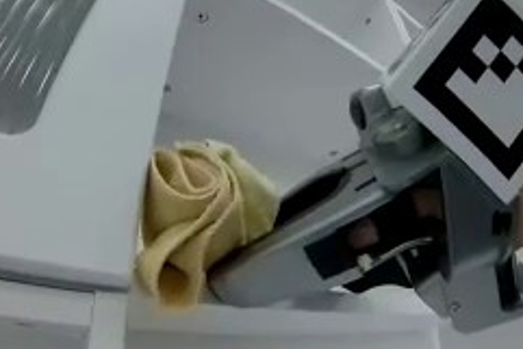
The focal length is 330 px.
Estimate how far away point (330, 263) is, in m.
0.139
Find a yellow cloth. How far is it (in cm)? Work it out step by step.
Location: (207, 202)
Edge pixels: (148, 175), (225, 254)
Apparent span = √((225 - 148)² + (254 - 175)²) = 110 px
Actual span ≈ 5.4 cm
Depth = focal length · actual span / apparent span = 330 · 5.4 / 110 = 16.2 cm
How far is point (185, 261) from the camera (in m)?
0.151
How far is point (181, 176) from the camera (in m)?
0.157
